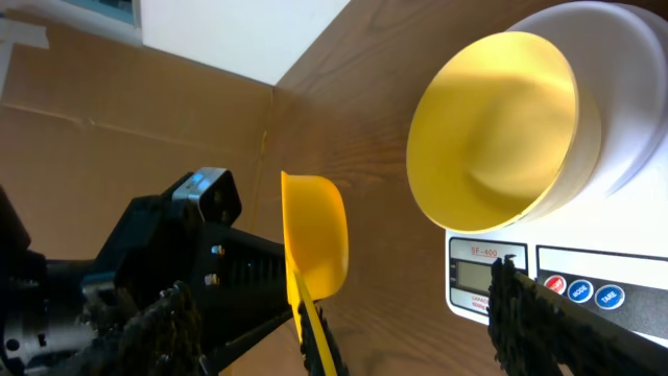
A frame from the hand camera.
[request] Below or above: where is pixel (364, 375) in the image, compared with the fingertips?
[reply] Below
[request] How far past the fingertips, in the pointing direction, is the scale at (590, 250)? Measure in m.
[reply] 0.088m
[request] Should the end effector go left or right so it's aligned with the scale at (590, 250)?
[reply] Right
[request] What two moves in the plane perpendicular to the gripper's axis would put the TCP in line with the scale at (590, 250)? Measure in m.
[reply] Right by 0.147m, down by 0.041m
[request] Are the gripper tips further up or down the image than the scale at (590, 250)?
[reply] Down
